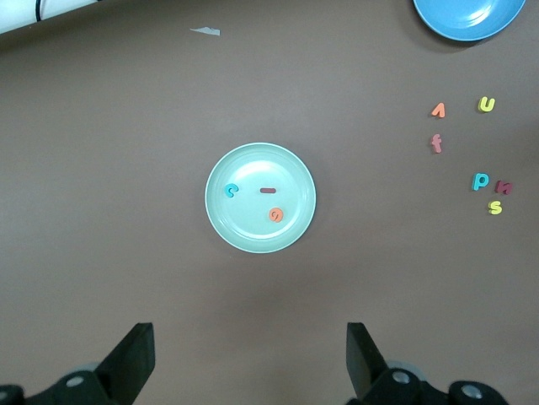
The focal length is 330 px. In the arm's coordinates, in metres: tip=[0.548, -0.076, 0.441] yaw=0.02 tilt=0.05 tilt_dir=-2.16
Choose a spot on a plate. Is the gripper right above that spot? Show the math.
Plate: pixel (261, 191)
Spot straight below the gripper: (273, 208)
Offset right in the picture ≈ -0.022 m
Offset up in the picture ≈ 0.031 m
Picture right, in the arm's axes = (cos(yaw), sin(yaw)) = (cos(0.02), sin(0.02)) = (1.000, 0.020)
Picture up, in the arm's axes = (-sin(yaw), cos(yaw)) = (-0.020, 1.000)
Move = offset right * picture right + offset up * picture up = -0.022 * (1.000, 0.020) + 0.031 * (-0.020, 1.000) = (-0.023, 0.031) m
Goal = tip + move = (0.548, -0.076) + (-0.023, 0.031) = (0.525, -0.045) m
Distance to move = sqrt((-0.023)^2 + 0.031^2) = 0.039 m
Lined up (within 0.02 m)? 0.039 >= 0.02, so no
